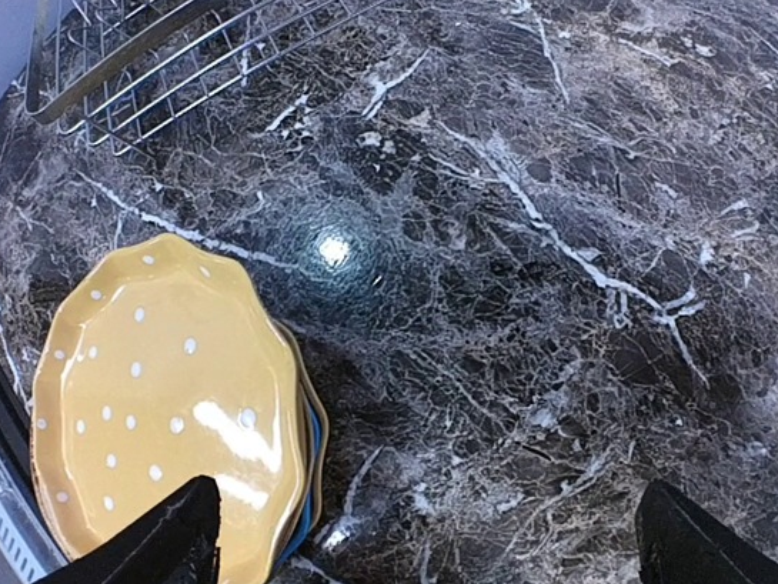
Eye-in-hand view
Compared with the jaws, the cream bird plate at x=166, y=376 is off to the left.
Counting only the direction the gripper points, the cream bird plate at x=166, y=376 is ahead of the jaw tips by 0.112 m.
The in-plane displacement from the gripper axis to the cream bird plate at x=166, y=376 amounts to 0.133 m left and 0.058 m down.
